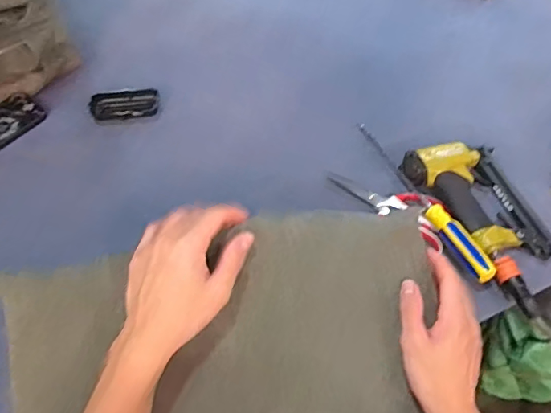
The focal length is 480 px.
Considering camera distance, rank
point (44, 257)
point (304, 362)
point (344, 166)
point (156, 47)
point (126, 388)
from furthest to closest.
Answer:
point (156, 47), point (344, 166), point (44, 257), point (304, 362), point (126, 388)

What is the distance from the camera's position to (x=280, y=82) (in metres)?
0.772

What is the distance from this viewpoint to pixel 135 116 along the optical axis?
29.78 inches

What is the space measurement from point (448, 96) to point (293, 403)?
0.530 meters

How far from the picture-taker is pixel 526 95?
2.488ft

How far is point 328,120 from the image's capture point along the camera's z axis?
2.460 ft

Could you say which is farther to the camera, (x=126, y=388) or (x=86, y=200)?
(x=86, y=200)

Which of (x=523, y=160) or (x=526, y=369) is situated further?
(x=526, y=369)

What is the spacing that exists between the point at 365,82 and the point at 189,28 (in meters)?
0.349

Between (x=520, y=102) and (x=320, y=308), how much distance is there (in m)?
0.501

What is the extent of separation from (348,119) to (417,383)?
40.8 cm

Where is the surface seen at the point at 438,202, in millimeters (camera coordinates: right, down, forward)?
(220, -7, 650)

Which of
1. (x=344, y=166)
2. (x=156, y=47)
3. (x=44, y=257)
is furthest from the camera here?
(x=156, y=47)

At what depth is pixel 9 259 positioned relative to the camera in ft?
2.101

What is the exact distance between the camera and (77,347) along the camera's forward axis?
466 mm

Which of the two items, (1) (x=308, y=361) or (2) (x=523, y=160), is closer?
(1) (x=308, y=361)

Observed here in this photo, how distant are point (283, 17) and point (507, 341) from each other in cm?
66.6

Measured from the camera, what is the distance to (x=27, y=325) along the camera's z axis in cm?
46.2

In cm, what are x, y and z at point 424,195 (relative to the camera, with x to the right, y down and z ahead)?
(20.8, -1.8, 66.9)

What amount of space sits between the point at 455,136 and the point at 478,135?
0.033m

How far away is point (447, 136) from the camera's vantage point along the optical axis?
0.738 metres

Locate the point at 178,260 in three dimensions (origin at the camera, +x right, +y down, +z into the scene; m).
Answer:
(-0.088, 0.048, 0.447)

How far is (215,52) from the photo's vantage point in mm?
826
